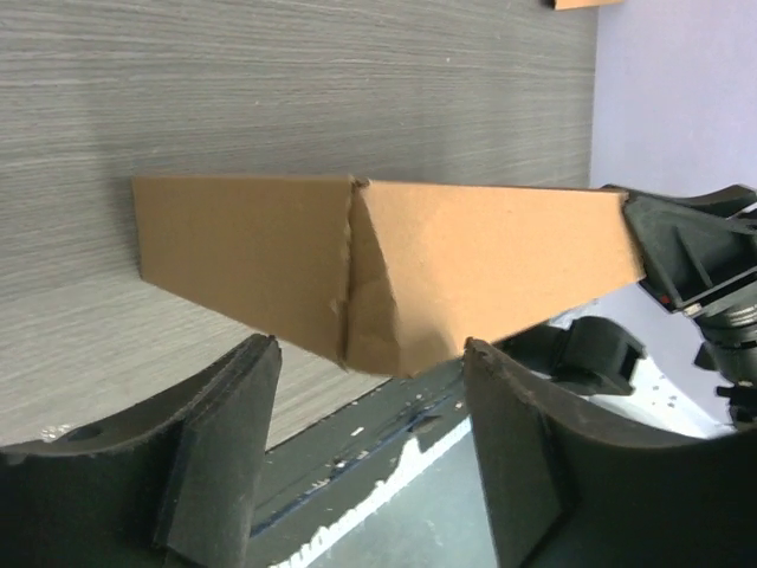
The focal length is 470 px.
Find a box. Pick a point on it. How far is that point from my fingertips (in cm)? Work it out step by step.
Where the fingertips would meet: pixel (369, 343), depth ≈ 14.9 cm
Box: pixel (376, 275), depth ≈ 14.7 cm
Ahead = object depth − fingertip depth = 14.7 − 14.9 = -0.2 cm
Right of the fingertips ≈ 0.2 cm
Down from the fingertips ≈ -2.2 cm
Distance = √(ahead² + right² + down²) = √((-0.2)² + 0.2² + (-2.2)²) = 2.2 cm
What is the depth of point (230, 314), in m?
0.21
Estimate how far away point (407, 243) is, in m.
0.15
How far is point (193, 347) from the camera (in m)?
0.30
